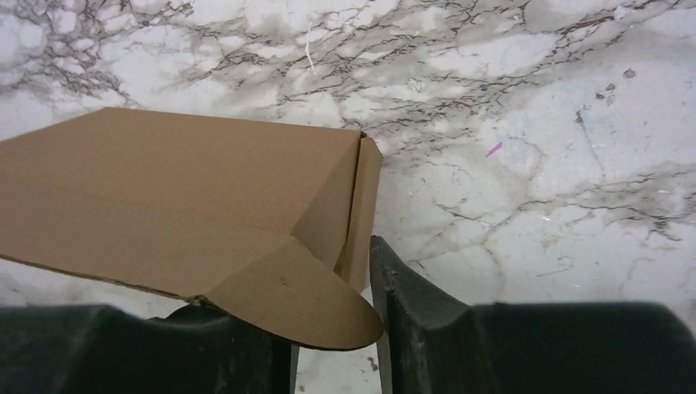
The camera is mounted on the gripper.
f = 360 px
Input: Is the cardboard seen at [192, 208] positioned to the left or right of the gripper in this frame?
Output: Hmm, left.
